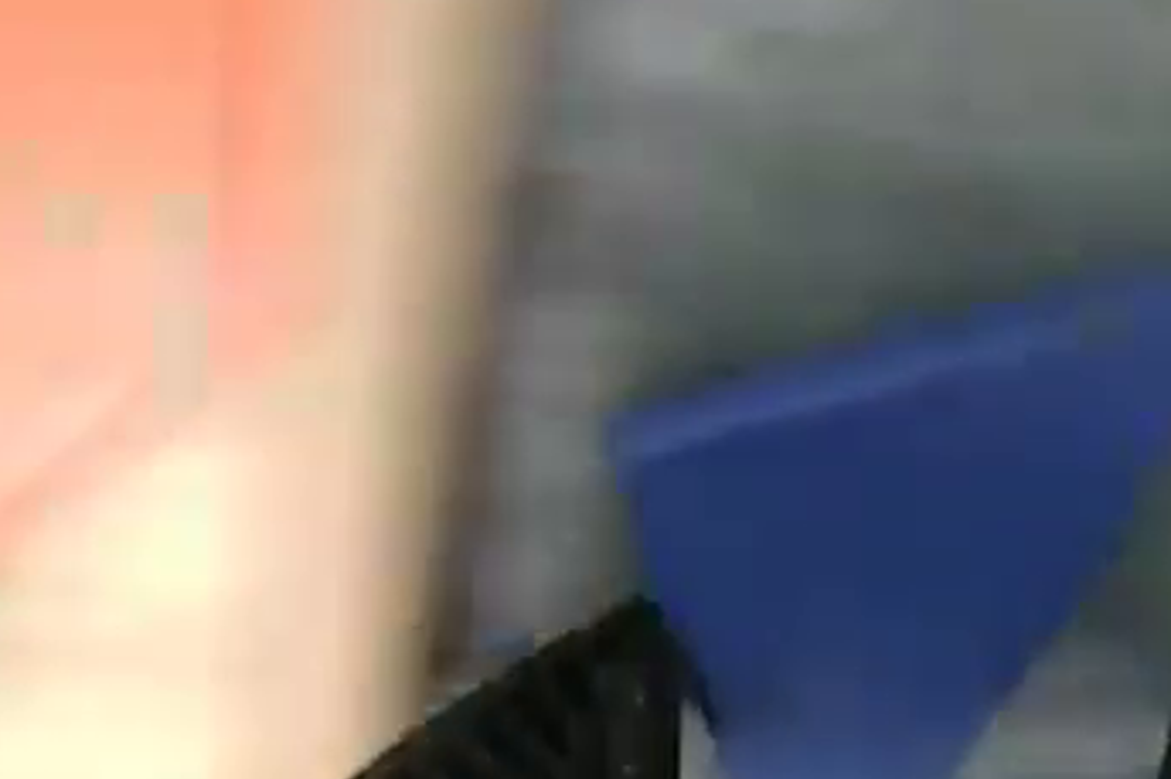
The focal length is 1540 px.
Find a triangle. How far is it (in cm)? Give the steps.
Pixel: (903, 518)
Opposite edges: (718, 381), (1067, 624)
Apparent size = √((1067 - 718)² + (624 - 381)²) = 425 px
Real size ≈ 3.0 cm
Depth = focal length · real size / apparent size = 1540 · 3.0 / 425 = 10.9 cm
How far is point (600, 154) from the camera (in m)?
0.108
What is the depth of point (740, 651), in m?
0.111
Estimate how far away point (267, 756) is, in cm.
12.2
